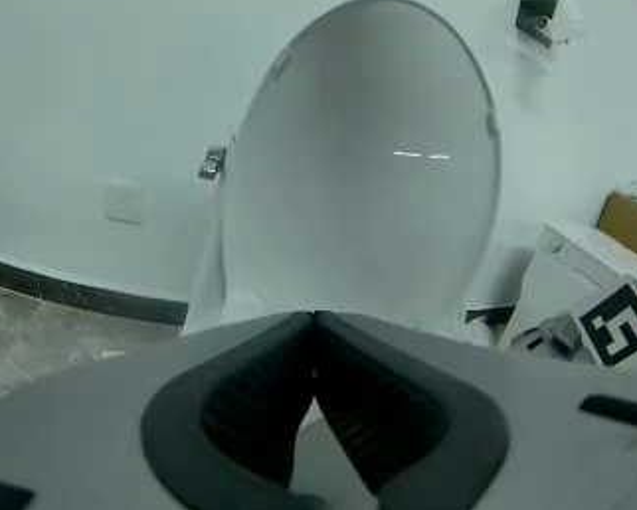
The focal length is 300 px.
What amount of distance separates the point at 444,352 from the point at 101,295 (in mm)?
950

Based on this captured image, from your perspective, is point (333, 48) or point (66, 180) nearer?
point (333, 48)

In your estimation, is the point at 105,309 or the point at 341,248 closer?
the point at 341,248

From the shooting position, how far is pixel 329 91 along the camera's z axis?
1.014 feet

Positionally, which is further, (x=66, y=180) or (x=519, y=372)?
(x=66, y=180)

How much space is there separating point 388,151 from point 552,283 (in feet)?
2.912

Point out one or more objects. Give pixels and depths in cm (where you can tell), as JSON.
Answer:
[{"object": "lid", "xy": [363, 161], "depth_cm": 34.8}, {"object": "marbled floor", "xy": [16, 331]}]

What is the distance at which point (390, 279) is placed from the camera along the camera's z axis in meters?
0.416

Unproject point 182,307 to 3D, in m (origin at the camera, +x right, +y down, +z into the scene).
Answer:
(-0.379, 0.161, 0.836)

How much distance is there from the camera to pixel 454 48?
1.036 ft

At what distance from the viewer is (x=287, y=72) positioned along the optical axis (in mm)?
292

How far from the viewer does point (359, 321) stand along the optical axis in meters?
0.110

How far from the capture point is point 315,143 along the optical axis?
328 millimetres

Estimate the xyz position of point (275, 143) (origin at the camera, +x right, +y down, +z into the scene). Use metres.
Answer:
(-0.049, -0.124, 0.319)

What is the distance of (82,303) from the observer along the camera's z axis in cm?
77.8

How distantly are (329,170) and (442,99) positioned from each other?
180mm

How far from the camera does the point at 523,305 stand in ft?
3.241

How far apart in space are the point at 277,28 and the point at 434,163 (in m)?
0.456
